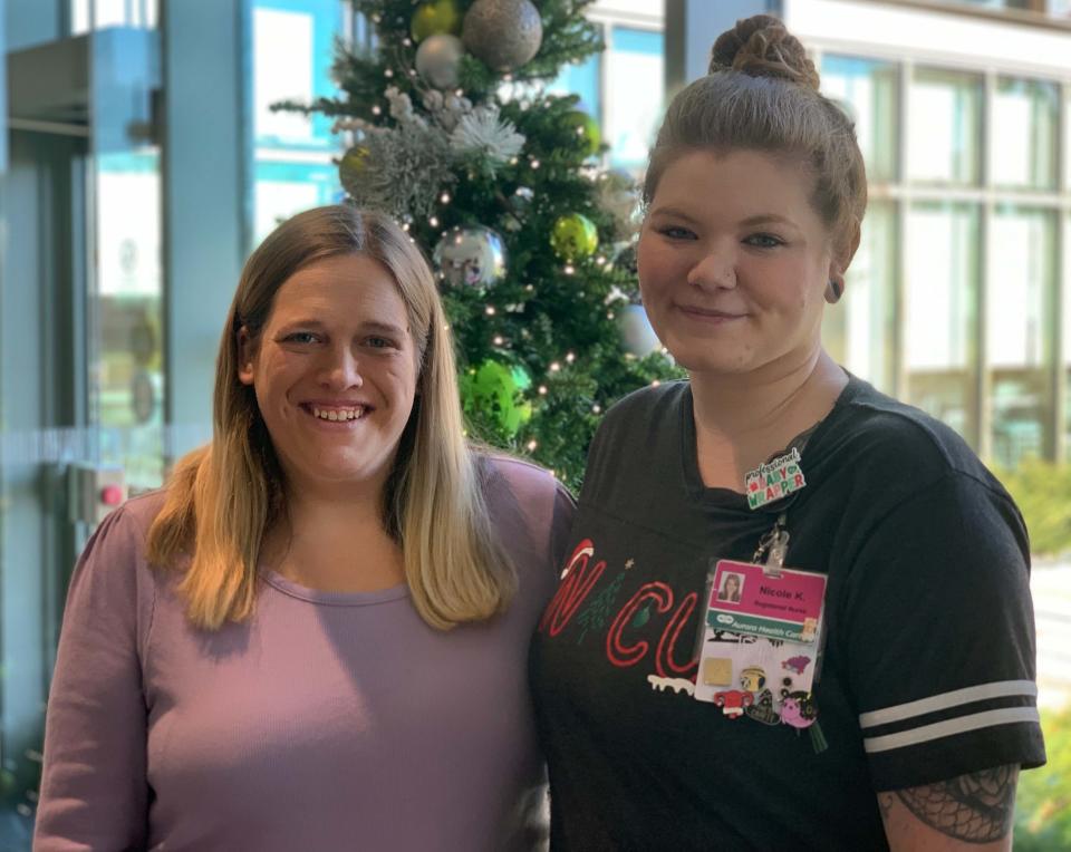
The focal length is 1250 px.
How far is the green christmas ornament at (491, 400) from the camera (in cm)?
251.6
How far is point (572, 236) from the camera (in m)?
2.65
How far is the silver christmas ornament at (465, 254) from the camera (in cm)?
258.2
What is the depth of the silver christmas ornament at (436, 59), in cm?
270.1
